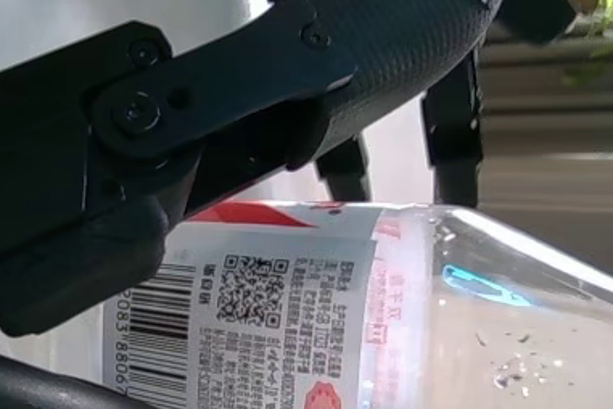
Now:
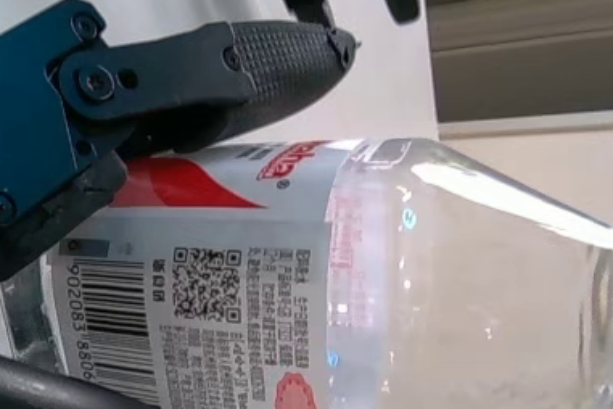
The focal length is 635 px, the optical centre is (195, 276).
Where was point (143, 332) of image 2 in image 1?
moved
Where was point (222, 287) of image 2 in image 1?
moved
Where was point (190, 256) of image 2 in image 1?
moved
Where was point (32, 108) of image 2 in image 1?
moved
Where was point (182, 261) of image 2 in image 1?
moved
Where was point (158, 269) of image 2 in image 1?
moved
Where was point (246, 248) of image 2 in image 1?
moved
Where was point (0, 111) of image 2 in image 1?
moved
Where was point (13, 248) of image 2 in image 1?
on the gripper
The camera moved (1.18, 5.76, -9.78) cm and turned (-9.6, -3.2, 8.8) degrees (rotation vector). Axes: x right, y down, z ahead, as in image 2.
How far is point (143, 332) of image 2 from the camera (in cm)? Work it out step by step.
Match in image 1: it moved, so can't triangulate
Depth: about 9.8 cm
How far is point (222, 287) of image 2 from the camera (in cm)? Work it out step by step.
Match in image 1: it moved, so can't triangulate
Depth: about 9.1 cm
